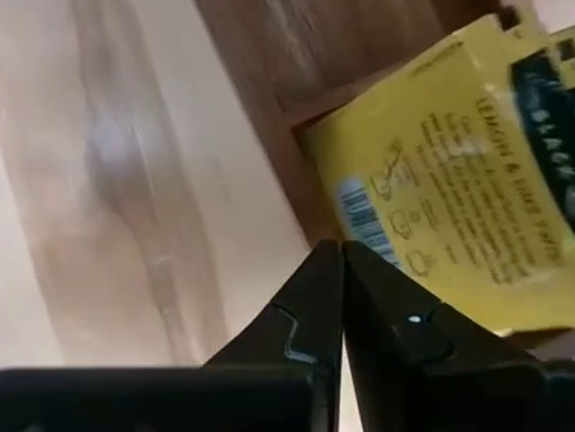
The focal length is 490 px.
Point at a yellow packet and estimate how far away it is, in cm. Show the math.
Pixel: (435, 183)
Opposite edges: (414, 59), (510, 328)
Apparent size = sqrt((510 - 414)^2 + (328 - 59)^2) = 286 px
Actual size ≈ 6.9 cm
Distance from the camera = focal length * actual size / apparent size = 490 * 6.9 / 286 = 11.8 cm
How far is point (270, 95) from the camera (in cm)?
16.8
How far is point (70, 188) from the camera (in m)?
0.163
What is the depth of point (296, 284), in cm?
8.1
